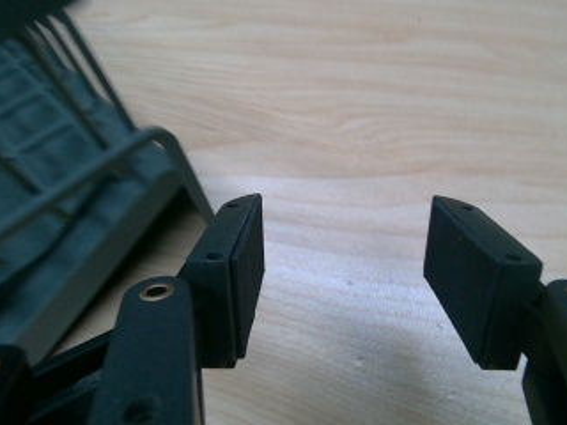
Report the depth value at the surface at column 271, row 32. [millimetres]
Maybe 236 millimetres.

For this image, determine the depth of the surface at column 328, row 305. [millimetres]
The depth is 132 millimetres.

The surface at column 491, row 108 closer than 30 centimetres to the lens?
Yes.

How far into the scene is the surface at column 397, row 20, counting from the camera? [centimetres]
Approximately 22.4 centimetres.

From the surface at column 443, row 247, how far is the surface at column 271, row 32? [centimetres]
Looks like 19.0 centimetres.

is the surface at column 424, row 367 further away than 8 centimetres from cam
Yes.

